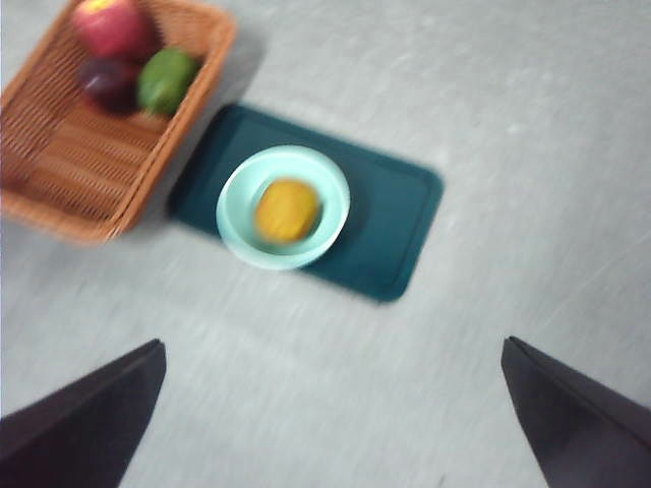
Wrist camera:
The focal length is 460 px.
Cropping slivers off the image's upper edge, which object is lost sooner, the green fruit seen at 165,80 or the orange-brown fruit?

the green fruit

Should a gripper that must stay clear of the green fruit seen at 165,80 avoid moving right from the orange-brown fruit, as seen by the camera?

no

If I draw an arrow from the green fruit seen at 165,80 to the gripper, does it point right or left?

right

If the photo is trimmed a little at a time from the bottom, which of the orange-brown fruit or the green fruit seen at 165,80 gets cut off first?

the orange-brown fruit

